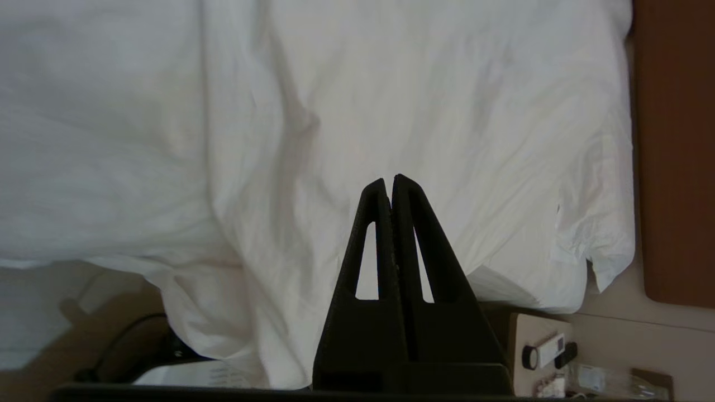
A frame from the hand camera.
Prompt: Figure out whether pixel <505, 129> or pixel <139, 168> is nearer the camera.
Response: pixel <139, 168>

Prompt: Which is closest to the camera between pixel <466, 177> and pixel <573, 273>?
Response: pixel <466, 177>

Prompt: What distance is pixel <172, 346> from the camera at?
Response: approximately 60.7 cm

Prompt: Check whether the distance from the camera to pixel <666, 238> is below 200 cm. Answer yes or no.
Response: yes

